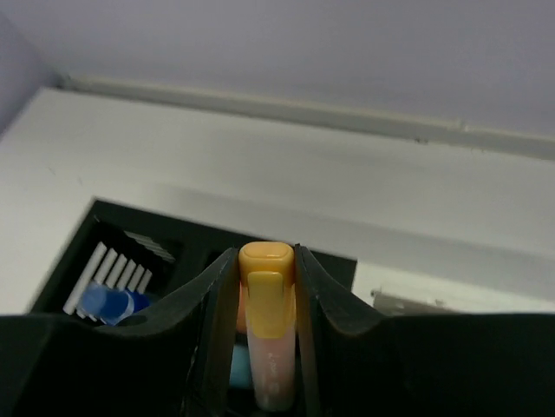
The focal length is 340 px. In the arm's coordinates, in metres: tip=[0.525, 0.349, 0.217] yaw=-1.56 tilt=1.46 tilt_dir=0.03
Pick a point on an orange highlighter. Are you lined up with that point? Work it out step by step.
Orange highlighter: at (266, 262)
Going straight down, the gripper lands at: (267, 255)
Gap right in the image ~ 0.001 m
Gap up in the image ~ -0.007 m
Image right, in the arm's axes = (cos(yaw), sin(yaw)) = (cos(-1.56), sin(-1.56)) = (0.011, -1.000)
Image up, in the arm's axes = (-sin(yaw), cos(yaw)) = (1.000, 0.011)
Move = gap right * image right + gap up * image up = 0.001 * (0.011, -1.000) + (-0.007) * (1.000, 0.011) = (-0.007, -0.001) m
Target = tip + move = (0.525, 0.349) + (-0.007, -0.001) = (0.518, 0.348) m
Length of the move = sqrt((-0.007)**2 + (-0.001)**2) = 0.007 m
Lined up (within 0.02 m)? 0.007 < 0.02, so yes
